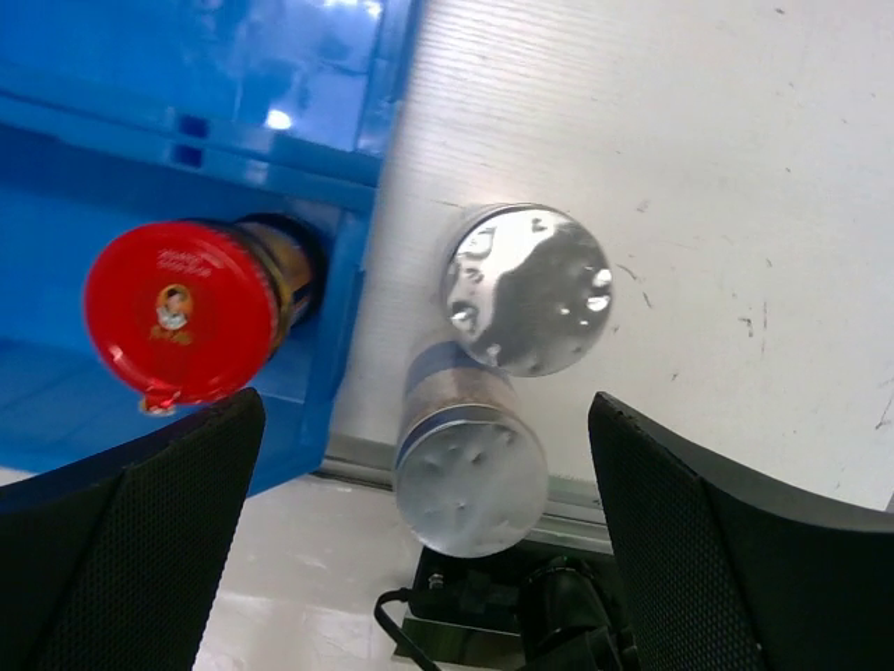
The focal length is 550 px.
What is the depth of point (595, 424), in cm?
14.2
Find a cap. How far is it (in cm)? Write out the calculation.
Pixel: (182, 308)
Endpoints: (98, 349), (263, 274)
Span in the image = sqrt((263 - 98)^2 + (349 - 274)^2) = 181 px
Real span: about 6.5 cm
Depth = focal length * real span / span in the image = 550 * 6.5 / 181 = 19.8 cm
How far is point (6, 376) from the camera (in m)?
0.28
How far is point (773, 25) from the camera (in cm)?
29.9
